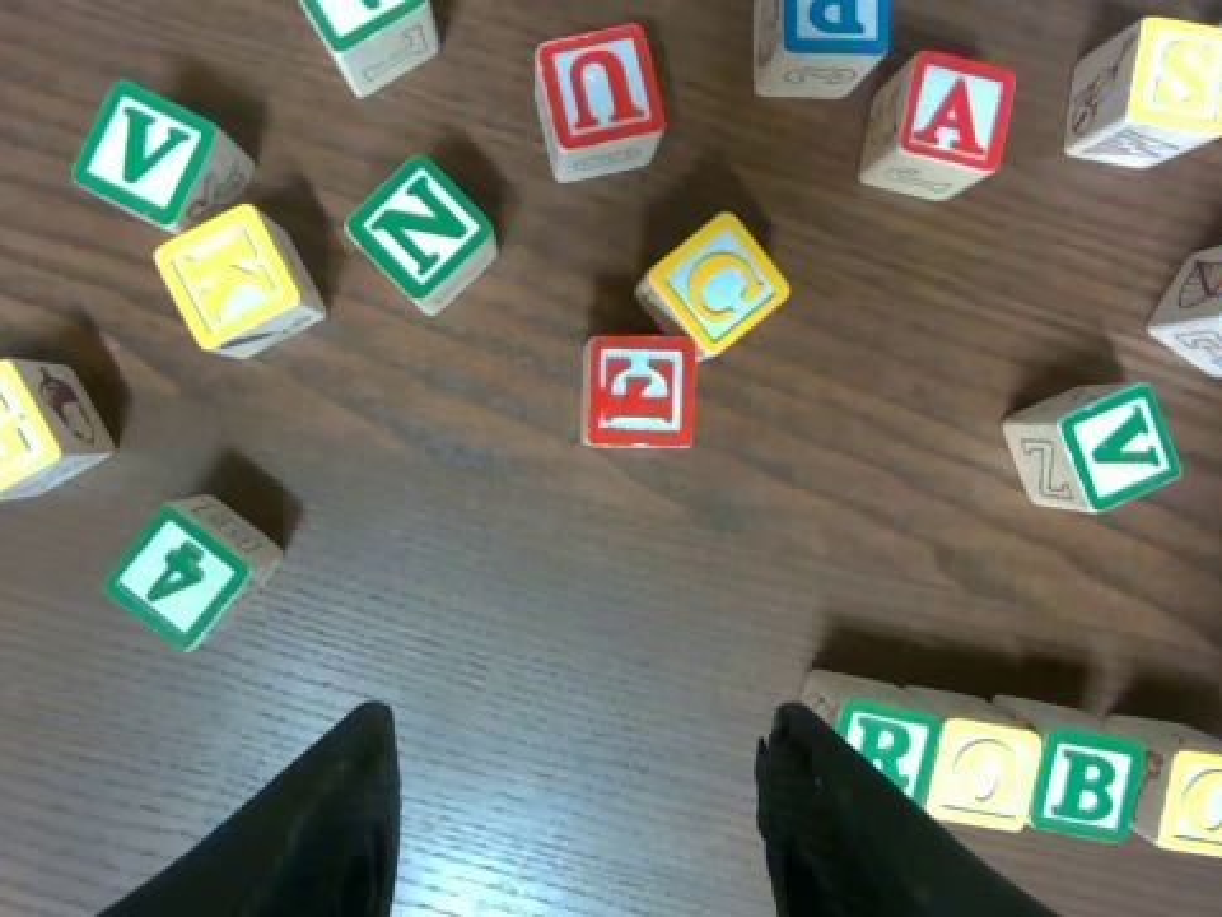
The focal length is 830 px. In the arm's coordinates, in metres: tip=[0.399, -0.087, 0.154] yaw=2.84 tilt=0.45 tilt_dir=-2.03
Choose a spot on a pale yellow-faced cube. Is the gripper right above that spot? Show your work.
Pale yellow-faced cube: at (11, 424)
Spot straight below the gripper: (530, 563)
Gap right in the image ≈ -0.138 m
Gap up in the image ≈ 0.040 m
Image right, in the arm's axes = (cos(yaw), sin(yaw)) = (cos(2.84), sin(2.84)) = (-0.955, 0.297)
Image up, in the arm's axes = (-sin(yaw), cos(yaw)) = (-0.297, -0.955)
Move = gap right × image right + gap up × image up = -0.138 × (-0.955, 0.297) + 0.040 × (-0.297, -0.955) = (0.120, -0.079) m
New position = tip + move = (0.399, -0.087) + (0.120, -0.079) = (0.519, -0.166) m
Length of the move = √(0.120² + (-0.079)²) = 0.144 m
Lined up (within 0.02 m)? 0.144 ≥ 0.02, so no
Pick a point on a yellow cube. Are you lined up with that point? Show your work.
Yellow cube: at (711, 291)
Spot straight below the gripper: (530, 563)
Gap right in the image ≈ 0.048 m
Gap up in the image ≈ 0.079 m
Image right, in the arm's axes = (cos(yaw), sin(yaw)) = (cos(2.84), sin(2.84)) = (-0.955, 0.297)
Image up, in the arm's axes = (-sin(yaw), cos(yaw)) = (-0.297, -0.955)
Move = gap right × image right + gap up × image up = 0.048 × (-0.955, 0.297) + 0.079 × (-0.297, -0.955) = (-0.069, -0.061) m
New position = tip + move = (0.399, -0.087) + (-0.069, -0.061) = (0.330, -0.148) m
Length of the move = √((-0.069)² + (-0.061)²) = 0.092 m
Lined up (within 0.02 m)? 0.092 ≥ 0.02, so no
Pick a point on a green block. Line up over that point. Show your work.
Green block: at (1085, 801)
Spot straight below the gripper: (530, 563)
Gap right in the image ≈ 0.160 m
Gap up in the image ≈ -0.064 m
Image right, in the arm's axes = (cos(yaw), sin(yaw)) = (cos(2.84), sin(2.84)) = (-0.955, 0.297)
Image up, in the arm's axes = (-sin(yaw), cos(yaw)) = (-0.297, -0.955)
Move = gap right × image right + gap up × image up = 0.160 × (-0.955, 0.297) + (-0.064) × (-0.297, -0.955) = (-0.134, 0.109) m
New position = tip + move = (0.399, -0.087) + (-0.134, 0.109) = (0.265, 0.022) m
Length of the move = √((-0.134)² + 0.109²) = 0.173 m
Already lined up (within 0.02 m)? 0.173 ≥ 0.02, so no
